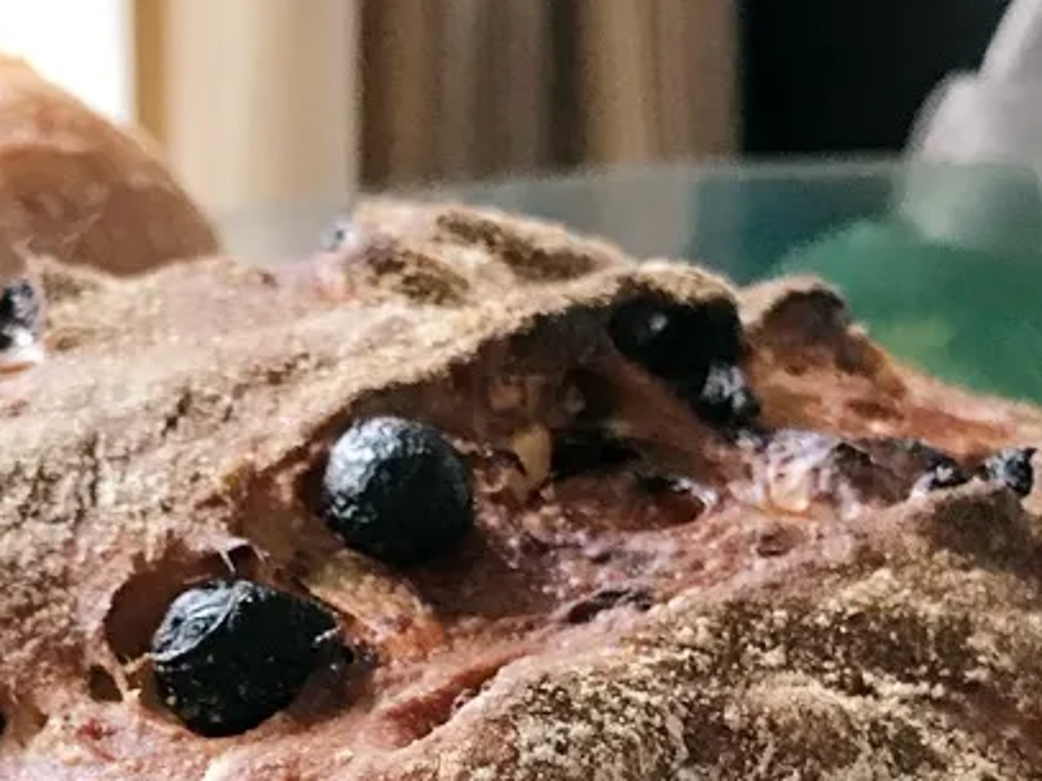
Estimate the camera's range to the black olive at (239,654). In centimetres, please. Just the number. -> 35.6
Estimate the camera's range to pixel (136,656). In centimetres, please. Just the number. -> 36.6
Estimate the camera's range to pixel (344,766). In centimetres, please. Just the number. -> 34.7
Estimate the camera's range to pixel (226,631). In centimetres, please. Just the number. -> 35.6
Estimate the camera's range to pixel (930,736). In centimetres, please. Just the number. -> 35.3
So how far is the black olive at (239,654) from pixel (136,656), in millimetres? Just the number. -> 14
